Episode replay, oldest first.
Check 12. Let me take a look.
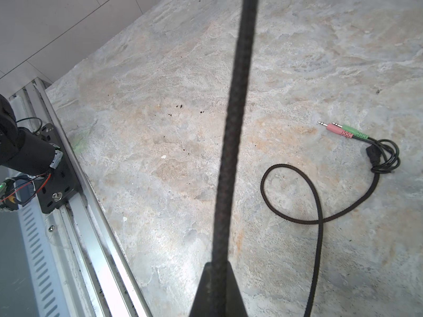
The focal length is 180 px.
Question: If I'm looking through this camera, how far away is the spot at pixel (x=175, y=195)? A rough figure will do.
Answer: 28 cm.

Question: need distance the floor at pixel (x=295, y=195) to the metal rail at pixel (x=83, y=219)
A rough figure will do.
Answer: 34 cm.

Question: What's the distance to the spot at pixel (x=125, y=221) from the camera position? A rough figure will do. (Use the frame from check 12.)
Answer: 28 cm.

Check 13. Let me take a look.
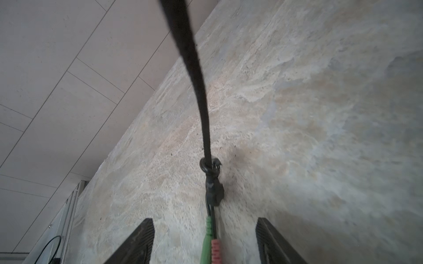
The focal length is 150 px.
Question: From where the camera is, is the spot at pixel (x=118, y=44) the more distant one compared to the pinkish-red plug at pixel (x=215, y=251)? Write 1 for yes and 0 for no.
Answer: 1

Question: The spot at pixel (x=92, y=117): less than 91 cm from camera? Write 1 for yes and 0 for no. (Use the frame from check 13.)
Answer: 1

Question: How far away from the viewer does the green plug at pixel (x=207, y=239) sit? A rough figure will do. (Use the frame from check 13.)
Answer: 11 cm.

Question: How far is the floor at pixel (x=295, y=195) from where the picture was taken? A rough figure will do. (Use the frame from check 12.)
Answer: 23 cm.

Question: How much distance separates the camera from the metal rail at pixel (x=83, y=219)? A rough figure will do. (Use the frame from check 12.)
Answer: 30 cm.

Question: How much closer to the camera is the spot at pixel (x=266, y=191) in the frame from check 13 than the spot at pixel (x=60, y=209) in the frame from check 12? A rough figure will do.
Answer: 21 cm.

